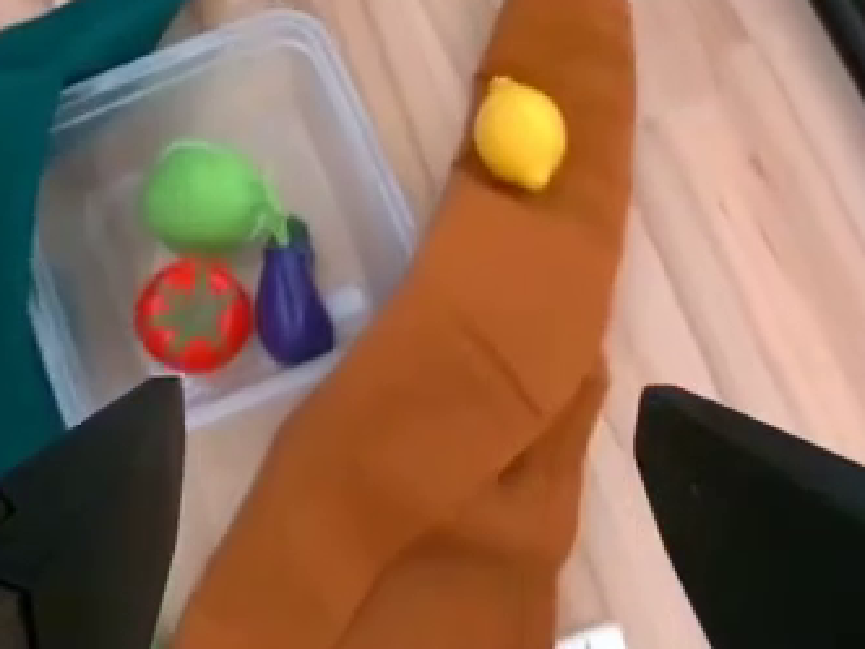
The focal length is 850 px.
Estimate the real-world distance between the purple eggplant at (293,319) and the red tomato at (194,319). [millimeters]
approx 47 mm

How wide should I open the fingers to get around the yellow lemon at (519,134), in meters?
Just about 0.047 m.

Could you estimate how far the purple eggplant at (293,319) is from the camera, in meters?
It's about 0.399 m away.

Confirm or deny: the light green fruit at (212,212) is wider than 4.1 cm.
Yes

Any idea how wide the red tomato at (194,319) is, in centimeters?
5.1 cm or so.

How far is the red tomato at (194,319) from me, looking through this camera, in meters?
Maybe 0.384 m.

